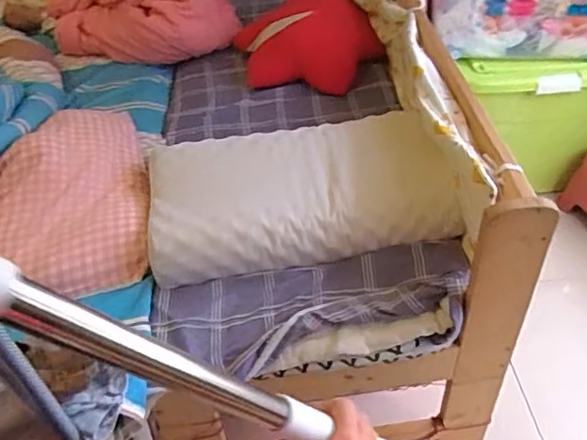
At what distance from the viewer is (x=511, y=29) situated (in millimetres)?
1479

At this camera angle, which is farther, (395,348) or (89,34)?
(89,34)

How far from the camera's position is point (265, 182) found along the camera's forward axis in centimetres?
114.2

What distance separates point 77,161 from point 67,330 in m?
0.847

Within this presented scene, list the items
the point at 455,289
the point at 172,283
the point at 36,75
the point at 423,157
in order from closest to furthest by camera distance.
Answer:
the point at 455,289, the point at 172,283, the point at 423,157, the point at 36,75

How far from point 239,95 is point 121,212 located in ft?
1.661

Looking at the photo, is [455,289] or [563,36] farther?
[563,36]

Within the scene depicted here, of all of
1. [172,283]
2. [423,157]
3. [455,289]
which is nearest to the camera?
[455,289]

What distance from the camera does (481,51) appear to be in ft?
5.010

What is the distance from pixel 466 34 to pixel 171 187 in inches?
36.54

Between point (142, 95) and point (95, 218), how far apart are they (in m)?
0.542

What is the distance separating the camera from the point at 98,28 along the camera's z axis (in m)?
1.531

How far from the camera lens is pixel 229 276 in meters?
0.969

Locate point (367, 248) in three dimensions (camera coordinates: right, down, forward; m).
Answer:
(0.130, 0.047, 0.972)

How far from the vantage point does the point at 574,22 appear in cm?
145.0

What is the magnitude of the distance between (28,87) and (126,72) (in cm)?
33.7

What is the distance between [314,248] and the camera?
960mm

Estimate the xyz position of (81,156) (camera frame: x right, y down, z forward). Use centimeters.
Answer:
(-41.0, -12.5, 110.0)

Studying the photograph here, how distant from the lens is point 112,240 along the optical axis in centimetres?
99.7

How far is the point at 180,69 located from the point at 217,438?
0.978m

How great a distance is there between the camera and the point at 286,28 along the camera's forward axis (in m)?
1.457

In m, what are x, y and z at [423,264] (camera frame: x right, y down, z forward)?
(0.235, 0.078, 1.008)
